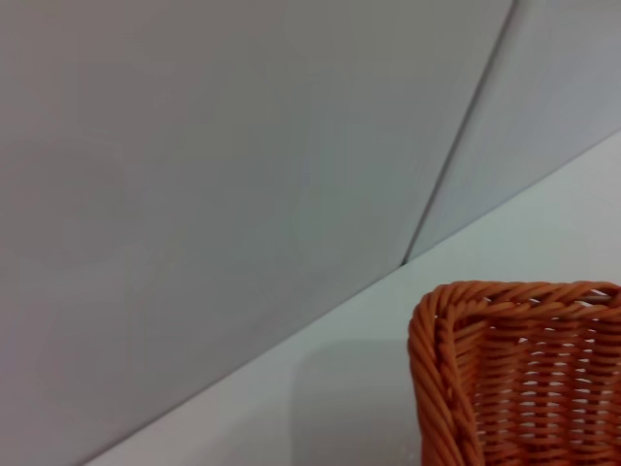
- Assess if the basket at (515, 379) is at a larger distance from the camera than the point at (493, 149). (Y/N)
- N
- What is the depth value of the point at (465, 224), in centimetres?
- ~39.0 cm
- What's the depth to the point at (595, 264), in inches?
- ~15.3 in
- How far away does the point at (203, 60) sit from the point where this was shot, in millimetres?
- ~151 mm
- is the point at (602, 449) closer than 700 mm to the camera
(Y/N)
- Y
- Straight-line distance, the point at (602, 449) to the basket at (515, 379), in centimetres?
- ~5.4 cm
